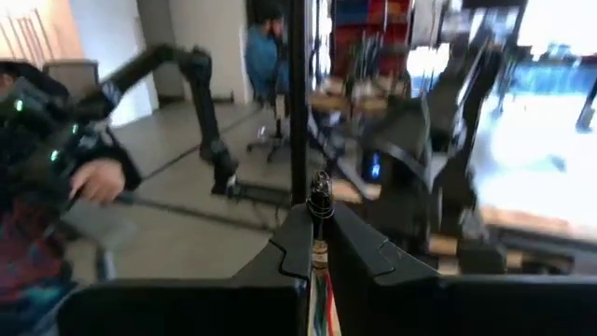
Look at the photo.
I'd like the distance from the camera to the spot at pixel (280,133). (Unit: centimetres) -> 308.0 centimetres
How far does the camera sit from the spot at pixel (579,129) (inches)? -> 113.1 inches
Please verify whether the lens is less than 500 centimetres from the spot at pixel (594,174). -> yes
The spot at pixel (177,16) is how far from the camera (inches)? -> 158.4 inches
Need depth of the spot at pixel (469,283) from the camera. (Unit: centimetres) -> 3.5 centimetres
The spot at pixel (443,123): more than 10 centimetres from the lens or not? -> yes
